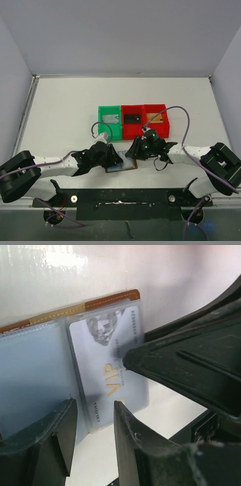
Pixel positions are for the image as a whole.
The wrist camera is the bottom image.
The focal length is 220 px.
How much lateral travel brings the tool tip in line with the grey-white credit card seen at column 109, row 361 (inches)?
0.4 inches right.
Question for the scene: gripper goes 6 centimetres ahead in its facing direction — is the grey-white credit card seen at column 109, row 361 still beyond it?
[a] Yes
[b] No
b
